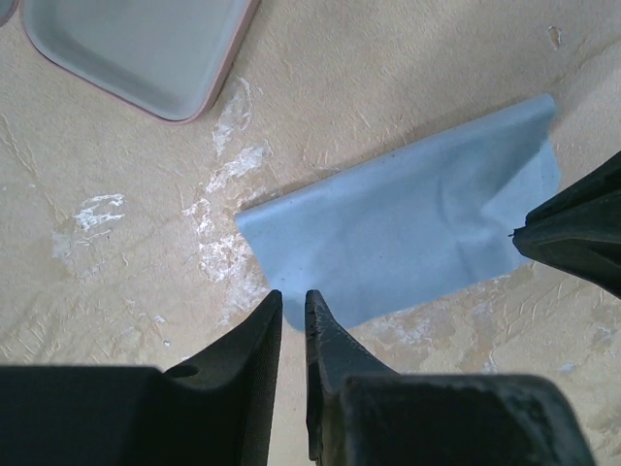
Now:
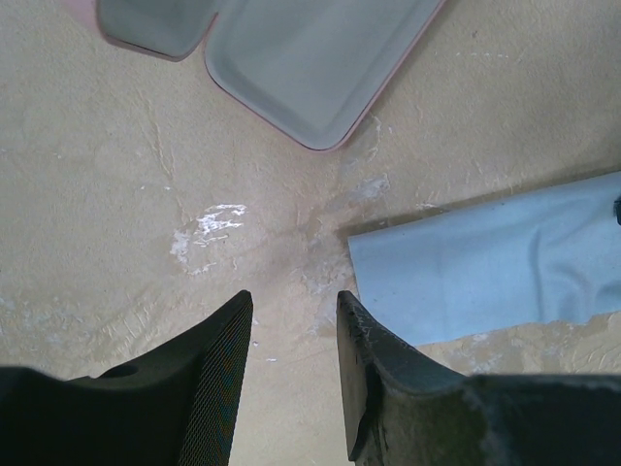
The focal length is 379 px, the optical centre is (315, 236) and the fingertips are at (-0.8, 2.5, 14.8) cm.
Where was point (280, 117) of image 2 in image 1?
[132, 90]
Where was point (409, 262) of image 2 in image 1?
[308, 233]
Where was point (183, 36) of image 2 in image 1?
out of view
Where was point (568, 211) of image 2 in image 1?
[466, 154]
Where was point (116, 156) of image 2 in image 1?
out of view
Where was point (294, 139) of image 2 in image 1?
[151, 112]
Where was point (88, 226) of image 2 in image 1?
out of view
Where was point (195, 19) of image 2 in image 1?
out of view
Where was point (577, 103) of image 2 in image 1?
[456, 36]
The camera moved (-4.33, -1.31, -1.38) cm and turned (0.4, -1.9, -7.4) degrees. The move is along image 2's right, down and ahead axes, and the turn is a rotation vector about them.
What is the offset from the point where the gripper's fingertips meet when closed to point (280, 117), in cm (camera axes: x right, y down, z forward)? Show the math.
Match in image 1: (132, 90)
Lens distortion: small
Without the rotation = (132, 90) rotated by (-0.4, 1.9, 7.4) degrees = (167, 74)
Shift in x = 167 - 280 = -113 px
Pixels from centre = 167 - 315 = -148 px
Depth = (focal length * move right - pixels from centre * move ahead) / shift = (379 * (-4.33) - (-148) * (-1.38)) / (-113) = (-1641.07 - 204.24) / (-113) = -1845.31 / (-113) = 16.3 cm
Right of the camera = (x - centre x) * depth / focal length = (280 - 315) * 16.3 / 379 = -1.5 cm
Down from the camera = (y - centre y) * depth / focal length = (117 - 236) * 16.3 / 379 = -5.1 cm
From the fingertips = (right, down, depth) - fingertips = (-1.5, -5.1, 16.3) - (-0.8, 2.5, 14.8) = (-0.7, -7.6, 1.5) cm
Between the fingers? no
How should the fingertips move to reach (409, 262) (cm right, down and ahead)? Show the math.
Match in image 1: (308, 233)
Lens distortion: small
Without the rotation = (308, 233) rotated by (-0.4, 1.9, 7.4) degrees = (321, 236)
Shift in x = 321 - 409 = -88 px
Pixels from centre = 321 - 315 = 6 px
Depth = (focal length * move right - pixels from centre * move ahead) / shift = (379 * (-4.33) - 6 * (-1.38)) / (-88) = (-1641.07 - (-8.28)) / (-88) = -1632.79 / (-88) = 18.6 cm
Right of the camera = (x - centre x) * depth / focal length = (409 - 315) * 18.6 / 379 = 4.6 cm
Down from the camera = (y - centre y) * depth / focal length = (262 - 236) * 18.6 / 379 = 1.3 cm
From the fingertips = (right, down, depth) - fingertips = (4.6, 1.3, 18.6) - (-0.8, 2.5, 14.8) = (5.4, -1.2, 3.8) cm
Between the fingers? no
